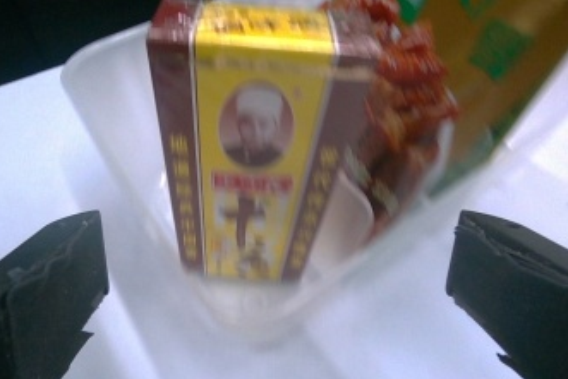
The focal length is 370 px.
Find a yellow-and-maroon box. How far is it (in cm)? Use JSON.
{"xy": [261, 69], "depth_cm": 9.4}
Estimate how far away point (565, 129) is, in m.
0.242
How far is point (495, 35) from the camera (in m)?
0.144
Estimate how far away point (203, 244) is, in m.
0.158
